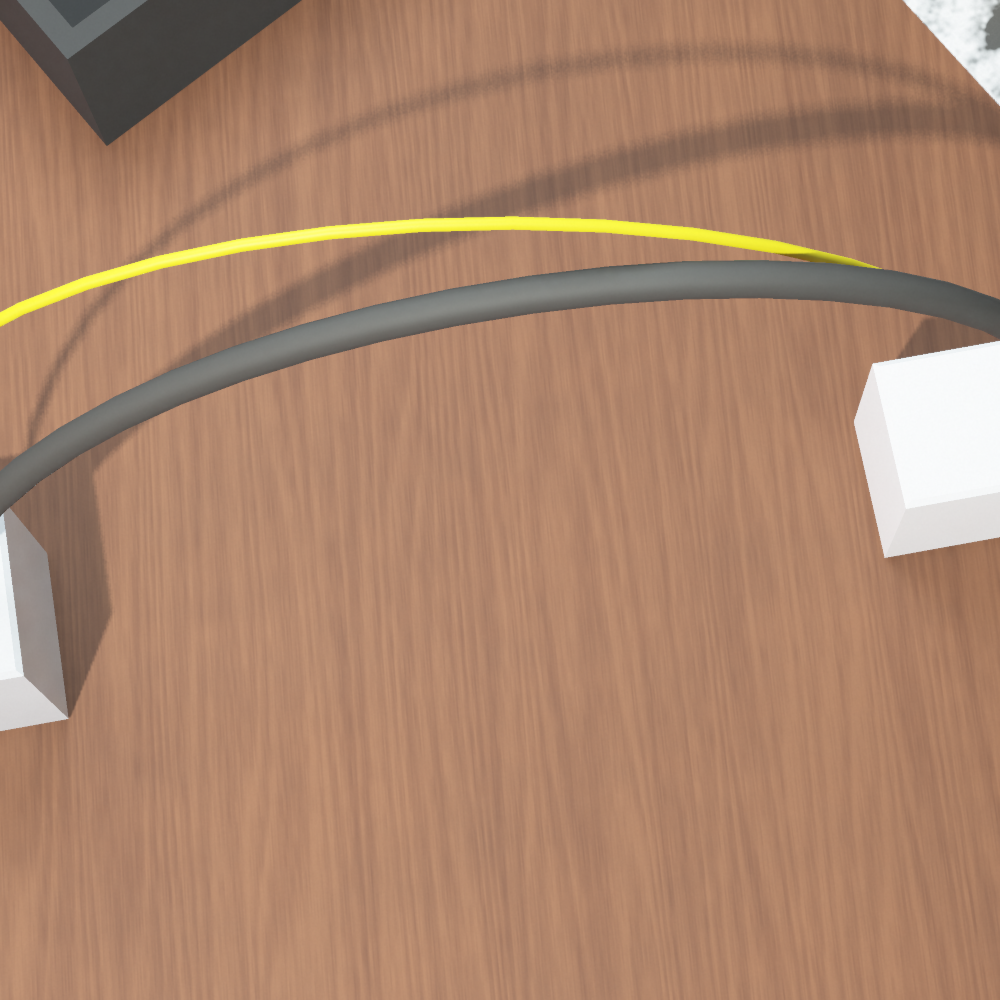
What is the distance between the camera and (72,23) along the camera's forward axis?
976mm

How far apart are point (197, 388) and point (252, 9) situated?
0.885 ft

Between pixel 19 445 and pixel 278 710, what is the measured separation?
0.464 feet

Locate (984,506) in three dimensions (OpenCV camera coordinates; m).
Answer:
(0.166, 0.002, 0.861)

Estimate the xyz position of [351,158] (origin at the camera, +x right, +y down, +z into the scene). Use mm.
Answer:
(-57, -131, 961)

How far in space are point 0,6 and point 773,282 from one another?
15.32 inches

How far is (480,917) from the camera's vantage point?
0.879 meters

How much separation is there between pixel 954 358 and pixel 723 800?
0.574 ft

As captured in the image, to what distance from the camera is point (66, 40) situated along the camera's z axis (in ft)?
2.936

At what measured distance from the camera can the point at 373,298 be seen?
0.945m

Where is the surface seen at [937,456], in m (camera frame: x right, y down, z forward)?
(0.148, -0.015, 0.848)

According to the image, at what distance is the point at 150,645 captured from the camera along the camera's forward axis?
2.988 ft

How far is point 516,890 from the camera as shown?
88.1 cm

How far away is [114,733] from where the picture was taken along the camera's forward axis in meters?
0.902

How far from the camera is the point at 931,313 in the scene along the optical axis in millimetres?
722

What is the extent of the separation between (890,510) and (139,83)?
322mm

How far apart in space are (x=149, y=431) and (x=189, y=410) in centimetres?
1.7

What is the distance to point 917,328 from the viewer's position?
0.933 m
